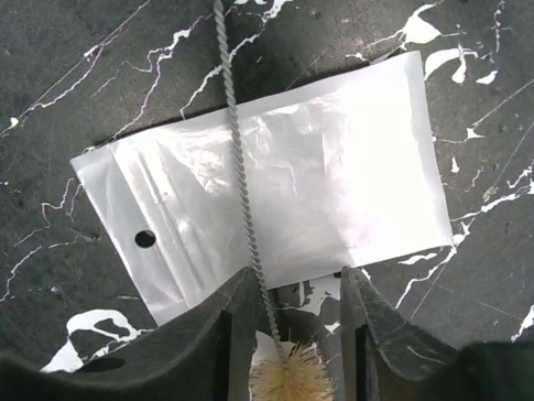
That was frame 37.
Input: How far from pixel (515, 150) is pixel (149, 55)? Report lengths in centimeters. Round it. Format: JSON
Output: {"value_cm": 11}
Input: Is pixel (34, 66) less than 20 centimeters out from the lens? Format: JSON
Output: {"value": true}
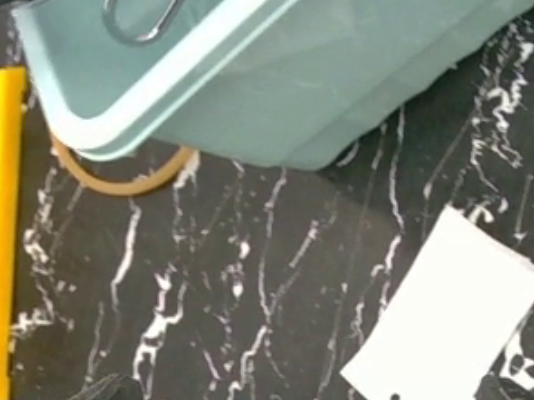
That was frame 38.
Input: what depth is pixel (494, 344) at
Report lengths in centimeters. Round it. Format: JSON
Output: {"value_cm": 33}
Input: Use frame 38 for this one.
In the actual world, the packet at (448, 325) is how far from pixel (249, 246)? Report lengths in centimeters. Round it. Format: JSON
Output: {"value_cm": 13}
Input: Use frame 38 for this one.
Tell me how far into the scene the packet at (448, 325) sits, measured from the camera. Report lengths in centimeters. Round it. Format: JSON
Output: {"value_cm": 35}
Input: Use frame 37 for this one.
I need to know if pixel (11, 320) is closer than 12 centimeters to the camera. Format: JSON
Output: {"value": false}
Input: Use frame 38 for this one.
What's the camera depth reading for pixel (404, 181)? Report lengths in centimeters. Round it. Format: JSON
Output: {"value_cm": 38}
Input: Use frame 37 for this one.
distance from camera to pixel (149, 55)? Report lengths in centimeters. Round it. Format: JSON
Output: {"value_cm": 13}
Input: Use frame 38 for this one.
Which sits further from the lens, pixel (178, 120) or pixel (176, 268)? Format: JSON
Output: {"value": "pixel (176, 268)"}
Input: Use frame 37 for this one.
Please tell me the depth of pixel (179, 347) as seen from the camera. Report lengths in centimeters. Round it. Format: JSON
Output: {"value_cm": 8}
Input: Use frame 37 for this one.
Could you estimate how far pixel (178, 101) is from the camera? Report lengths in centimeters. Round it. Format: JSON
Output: {"value_cm": 14}
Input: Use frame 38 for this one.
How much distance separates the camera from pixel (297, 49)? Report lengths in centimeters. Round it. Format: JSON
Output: {"value_cm": 29}
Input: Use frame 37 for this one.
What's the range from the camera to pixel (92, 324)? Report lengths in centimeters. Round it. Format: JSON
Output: {"value_cm": 16}
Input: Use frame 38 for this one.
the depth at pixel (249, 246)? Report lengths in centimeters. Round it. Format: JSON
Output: {"value_cm": 43}
